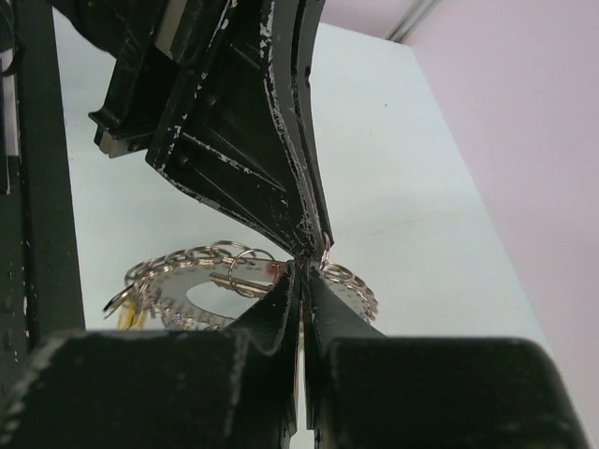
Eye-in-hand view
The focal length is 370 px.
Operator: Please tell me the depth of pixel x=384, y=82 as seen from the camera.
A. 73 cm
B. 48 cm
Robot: A. 73 cm
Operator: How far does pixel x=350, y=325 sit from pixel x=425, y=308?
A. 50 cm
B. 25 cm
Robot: A. 50 cm
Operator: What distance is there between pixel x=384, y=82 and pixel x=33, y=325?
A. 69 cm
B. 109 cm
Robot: A. 69 cm
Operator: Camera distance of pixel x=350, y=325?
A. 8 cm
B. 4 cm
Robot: A. 8 cm
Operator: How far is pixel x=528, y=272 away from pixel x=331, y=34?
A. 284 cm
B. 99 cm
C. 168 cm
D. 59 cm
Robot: D. 59 cm
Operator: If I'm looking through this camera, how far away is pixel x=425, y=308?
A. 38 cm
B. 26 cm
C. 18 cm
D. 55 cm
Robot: D. 55 cm
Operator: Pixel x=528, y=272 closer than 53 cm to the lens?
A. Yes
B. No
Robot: B. No
